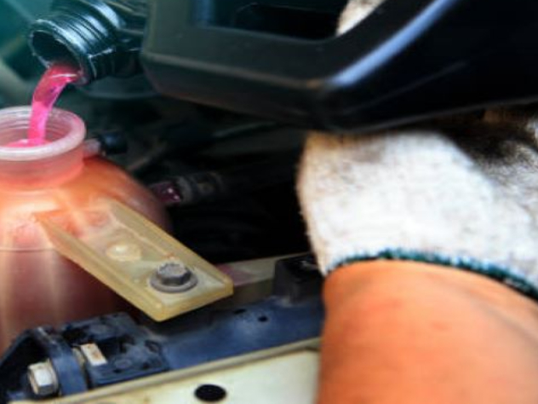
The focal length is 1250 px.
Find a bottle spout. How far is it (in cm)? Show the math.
Pixel: (83, 38)
Edge pixels: (35, 20), (135, 60)
Size in pixels = √((135 − 35)² + (60 − 20)²) = 108 px
Actual size ≈ 4.1 cm
Depth = focal length × actual size / size in pixels = 1250 × 4.1 / 108 = 47.5 cm
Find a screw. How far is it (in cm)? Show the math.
Pixel: (173, 278)
Edge pixels: (150, 278), (197, 278)
Size in pixels = 197 − 150 = 47 px
Actual size ≈ 1.7 cm
Depth = focal length × actual size / size in pixels = 1250 × 1.7 / 47 = 45.2 cm
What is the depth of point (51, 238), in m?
0.495
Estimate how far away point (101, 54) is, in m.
0.481
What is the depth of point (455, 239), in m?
0.374
